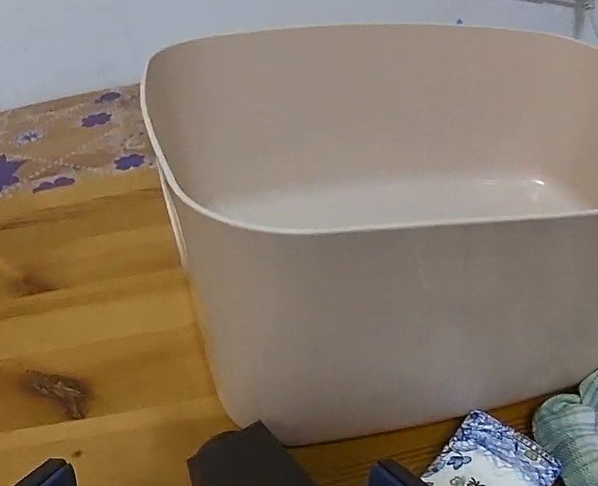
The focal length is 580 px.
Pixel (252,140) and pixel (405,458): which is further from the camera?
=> pixel (252,140)
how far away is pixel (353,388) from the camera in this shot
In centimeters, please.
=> 20.0 cm
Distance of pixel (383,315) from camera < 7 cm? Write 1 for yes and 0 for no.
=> 0
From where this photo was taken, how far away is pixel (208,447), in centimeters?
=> 19.4 cm
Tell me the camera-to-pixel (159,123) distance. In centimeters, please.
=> 26.6 cm
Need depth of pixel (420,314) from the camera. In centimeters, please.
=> 17.7 cm
